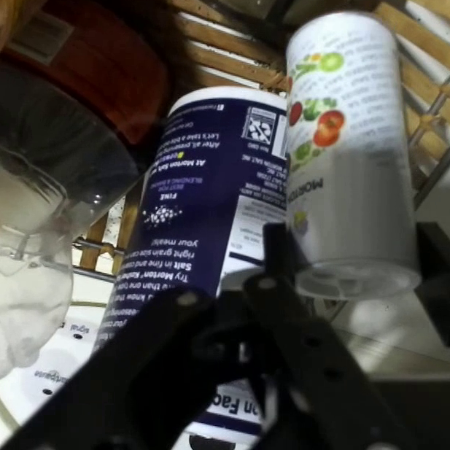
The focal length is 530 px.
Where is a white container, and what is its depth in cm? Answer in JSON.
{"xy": [346, 151], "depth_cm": 16.0}
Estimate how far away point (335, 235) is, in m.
0.15
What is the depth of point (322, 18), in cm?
18.4
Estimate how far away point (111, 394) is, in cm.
9.0
